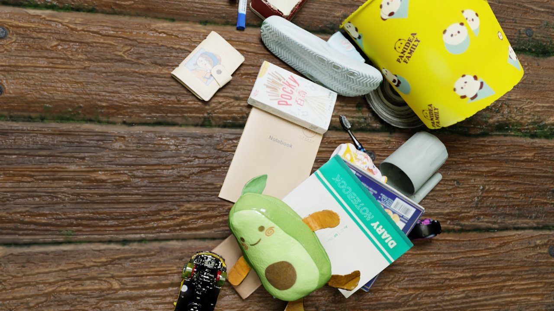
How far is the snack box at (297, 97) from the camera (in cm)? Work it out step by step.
Edges: (255, 81), (332, 113)
True span ≈ 15.7 cm
Span in pixels = √((332 - 255)² + (113 - 81)²) = 83 px
Focal length ≈ 400 px
Depth = focal length · true span / span in pixels = 400 · 15.7 / 83 = 75.7 cm
